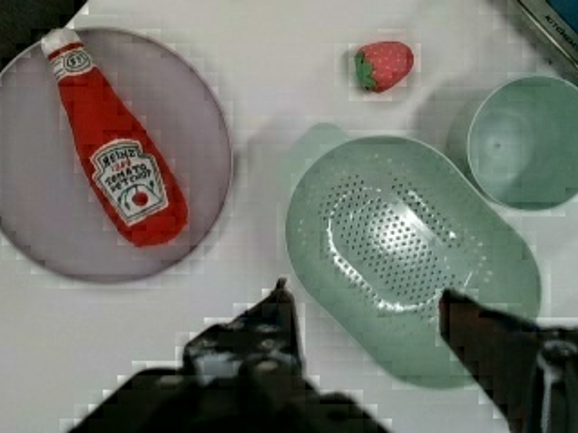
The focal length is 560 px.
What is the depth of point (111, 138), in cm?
50.7
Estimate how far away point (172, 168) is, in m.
0.554
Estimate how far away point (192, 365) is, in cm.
11.5
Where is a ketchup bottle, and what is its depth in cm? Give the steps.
Pixel: (141, 208)
Edge pixels: (50, 33), (166, 241)
Size in the image = √((166 − 50)² + (241 − 33)²) = 238 px
True size ≈ 22.4 cm
Depth = focal length × true size ÷ size in the image = 560 × 22.4 ÷ 238 = 52.7 cm
